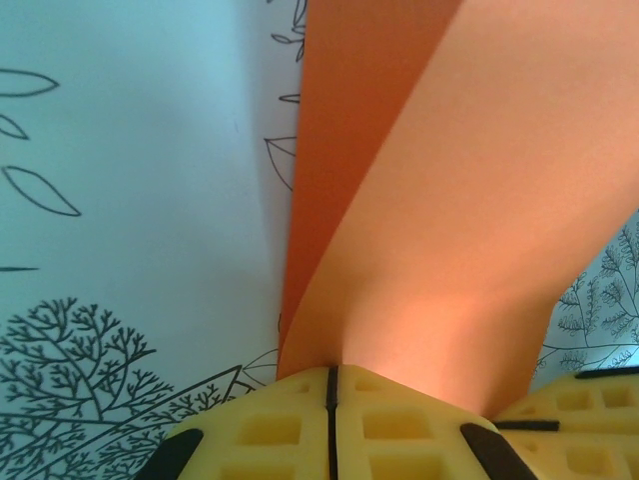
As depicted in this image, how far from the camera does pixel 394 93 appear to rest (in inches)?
2.72

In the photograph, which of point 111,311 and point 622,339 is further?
point 622,339

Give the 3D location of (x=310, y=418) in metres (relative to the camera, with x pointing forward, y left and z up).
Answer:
(0.066, 0.002, -0.030)

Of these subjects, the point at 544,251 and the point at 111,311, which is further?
the point at 544,251

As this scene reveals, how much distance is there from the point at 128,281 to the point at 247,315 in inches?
0.91

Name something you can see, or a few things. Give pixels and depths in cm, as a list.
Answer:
- orange sheet (449, 200): 8.4 cm

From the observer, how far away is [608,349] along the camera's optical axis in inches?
6.37

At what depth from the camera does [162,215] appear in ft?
0.211

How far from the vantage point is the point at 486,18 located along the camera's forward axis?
0.069 m

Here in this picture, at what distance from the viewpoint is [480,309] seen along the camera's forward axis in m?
0.107

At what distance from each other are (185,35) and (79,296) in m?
0.044

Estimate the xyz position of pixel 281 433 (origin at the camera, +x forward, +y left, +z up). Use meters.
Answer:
(0.071, 0.008, -0.035)

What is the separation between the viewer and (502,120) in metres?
0.081

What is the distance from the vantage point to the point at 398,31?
65 mm

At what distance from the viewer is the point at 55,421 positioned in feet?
0.218

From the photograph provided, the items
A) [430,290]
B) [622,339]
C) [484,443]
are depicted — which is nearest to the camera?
[484,443]

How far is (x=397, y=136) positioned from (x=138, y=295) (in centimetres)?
5.4

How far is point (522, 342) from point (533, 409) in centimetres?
2.3
